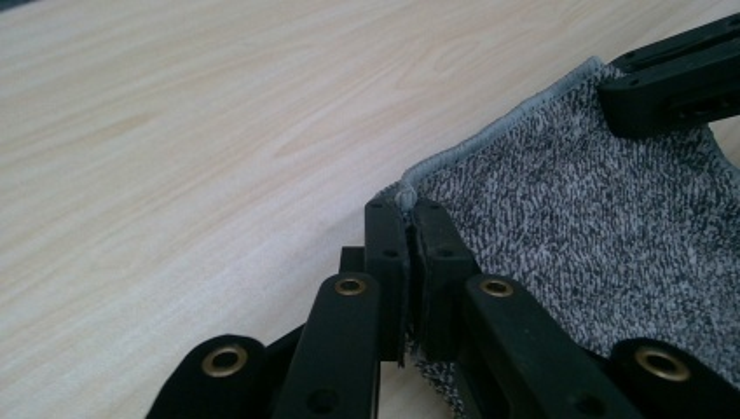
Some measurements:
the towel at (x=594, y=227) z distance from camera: 14.3 cm.
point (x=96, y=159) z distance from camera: 16.8 cm.
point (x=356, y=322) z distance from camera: 6.3 cm.
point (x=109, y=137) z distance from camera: 17.4 cm.
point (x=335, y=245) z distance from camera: 15.5 cm.
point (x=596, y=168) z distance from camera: 14.3 cm.
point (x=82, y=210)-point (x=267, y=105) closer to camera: Point (x=82, y=210).
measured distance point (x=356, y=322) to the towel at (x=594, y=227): 11.9 cm.
